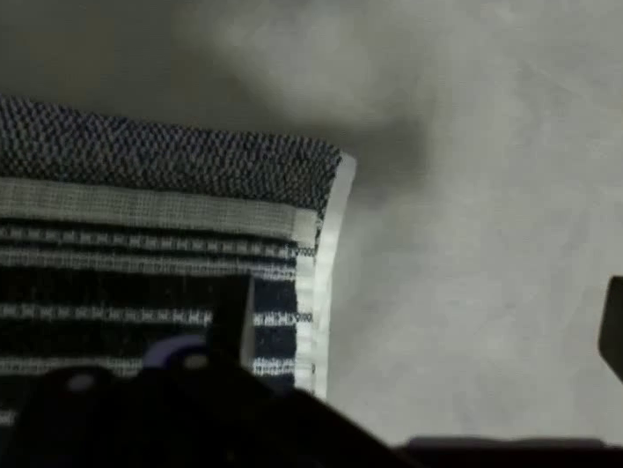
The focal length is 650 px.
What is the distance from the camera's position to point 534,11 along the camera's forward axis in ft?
1.056

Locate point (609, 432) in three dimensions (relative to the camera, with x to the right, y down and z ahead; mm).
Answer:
(152, 101, 331)

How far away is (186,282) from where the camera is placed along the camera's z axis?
240 millimetres

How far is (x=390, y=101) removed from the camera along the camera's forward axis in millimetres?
292

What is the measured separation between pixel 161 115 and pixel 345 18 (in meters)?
0.093

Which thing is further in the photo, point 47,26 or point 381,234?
point 381,234

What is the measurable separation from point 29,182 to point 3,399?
2.91 inches

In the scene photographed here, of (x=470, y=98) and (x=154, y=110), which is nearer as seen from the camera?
(x=154, y=110)

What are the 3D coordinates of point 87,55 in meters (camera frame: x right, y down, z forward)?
(-0.086, -0.068, 0.248)

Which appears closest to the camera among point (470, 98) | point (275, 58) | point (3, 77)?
point (3, 77)

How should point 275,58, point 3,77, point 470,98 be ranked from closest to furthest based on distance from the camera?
point 3,77 → point 275,58 → point 470,98

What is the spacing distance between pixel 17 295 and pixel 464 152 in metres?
0.201

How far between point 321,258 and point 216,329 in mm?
135

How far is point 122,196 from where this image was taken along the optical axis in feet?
0.767

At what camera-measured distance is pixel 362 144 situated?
28.7cm

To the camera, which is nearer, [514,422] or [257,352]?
[257,352]

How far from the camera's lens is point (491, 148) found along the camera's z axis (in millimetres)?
311

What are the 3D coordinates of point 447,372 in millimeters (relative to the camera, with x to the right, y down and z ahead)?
(63, 64, 298)

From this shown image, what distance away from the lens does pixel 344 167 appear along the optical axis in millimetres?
263

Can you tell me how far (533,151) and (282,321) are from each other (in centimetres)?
15.7

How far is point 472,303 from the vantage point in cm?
30.4

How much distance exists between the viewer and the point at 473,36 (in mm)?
309

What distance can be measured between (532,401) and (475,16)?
188 millimetres
